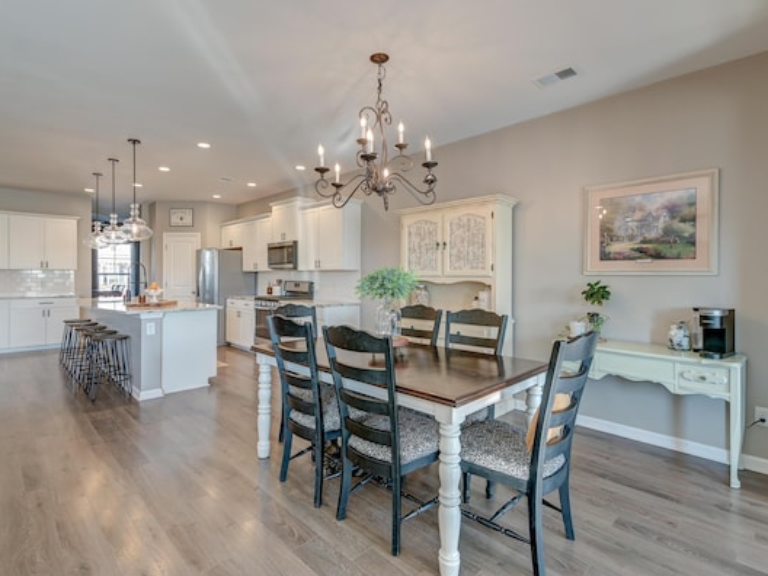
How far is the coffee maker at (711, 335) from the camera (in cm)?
273.8
